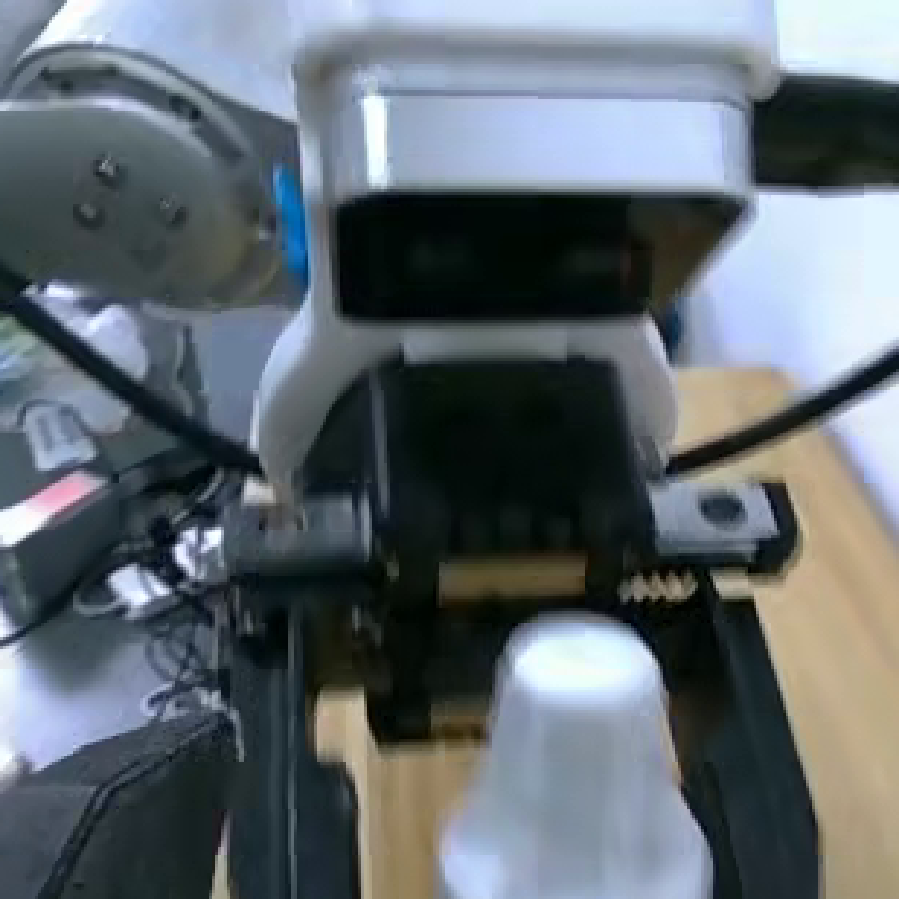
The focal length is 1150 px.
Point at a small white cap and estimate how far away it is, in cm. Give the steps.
Location: (574, 848)
Edge pixels: (442, 842), (709, 861)
Apparent size = sqrt((709 - 442)^2 + (861 - 842)^2) = 268 px
Physical size: about 2.4 cm
Distance from the camera = focal length * physical size / apparent size = 1150 * 2.4 / 268 = 10.3 cm
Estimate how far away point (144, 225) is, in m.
0.218
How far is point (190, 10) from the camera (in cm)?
19.9
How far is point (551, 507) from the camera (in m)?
0.143
